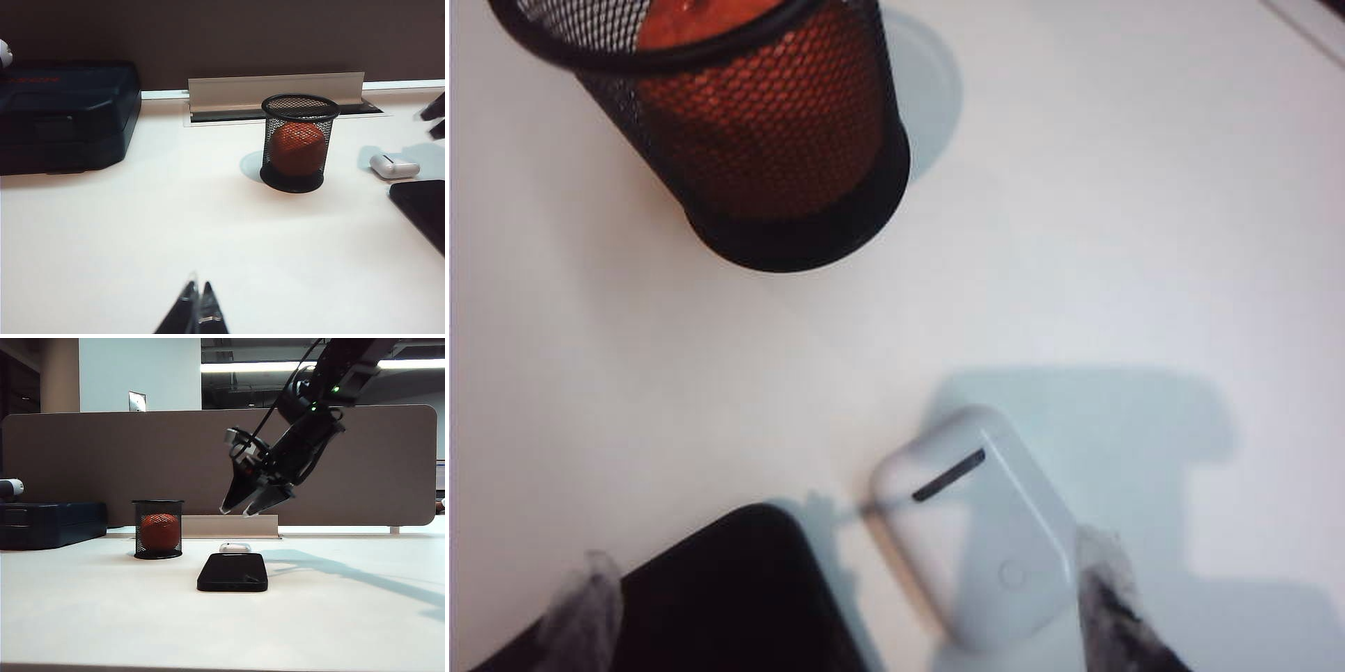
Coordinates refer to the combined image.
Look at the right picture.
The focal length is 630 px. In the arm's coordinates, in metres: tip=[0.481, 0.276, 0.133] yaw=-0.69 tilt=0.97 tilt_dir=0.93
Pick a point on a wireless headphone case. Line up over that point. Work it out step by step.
Wireless headphone case: pixel (978, 524)
Going straight down, the gripper lands at: (902, 599)
Offset right in the image ≈ 0.022 m
Offset up in the image ≈ 0.018 m
Image right, in the arm's axes = (cos(yaw), sin(yaw)) = (cos(-0.69), sin(-0.69)) = (0.771, -0.637)
Image up, in the arm's axes = (-sin(yaw), cos(yaw)) = (0.637, 0.771)
Move = offset right × image right + offset up × image up = 0.022 × (0.771, -0.637) + 0.018 × (0.637, 0.771) = (0.028, 0.000) m
Target = tip + move = (0.481, 0.276) + (0.028, 0.000) = (0.509, 0.276) m
Length of the move = √(0.028² + 0.000²) = 0.028 m
Lined up already (within 0.02 m)? 0.028 ≥ 0.02, so no
